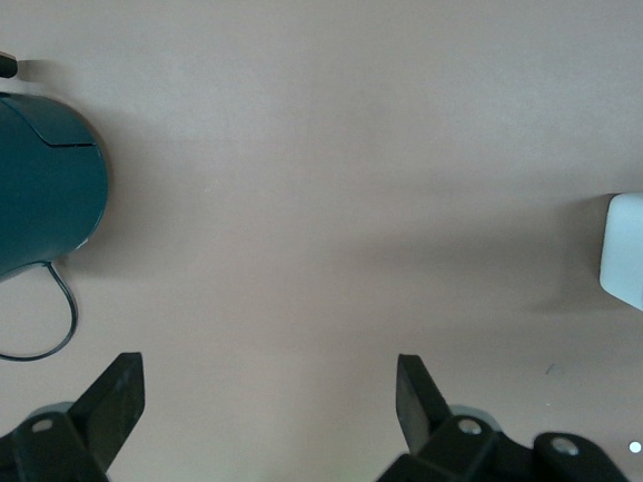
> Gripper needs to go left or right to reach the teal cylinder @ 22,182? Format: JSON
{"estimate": "left"}
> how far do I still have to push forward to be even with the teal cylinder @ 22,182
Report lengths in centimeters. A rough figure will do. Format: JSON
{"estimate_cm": 27}
